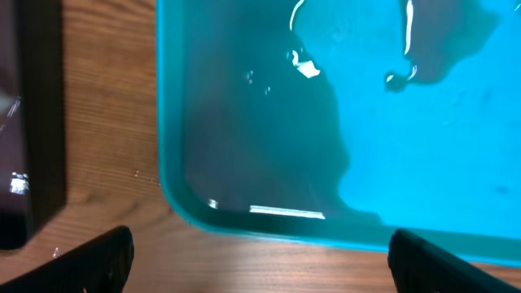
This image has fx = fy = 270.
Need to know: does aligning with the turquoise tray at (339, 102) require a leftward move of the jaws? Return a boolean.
false
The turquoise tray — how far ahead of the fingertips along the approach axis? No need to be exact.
The gripper's remaining advance to be level with the turquoise tray is 11 cm.
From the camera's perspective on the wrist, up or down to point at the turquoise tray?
To point right at the turquoise tray, the image-frame shift for the gripper is up.
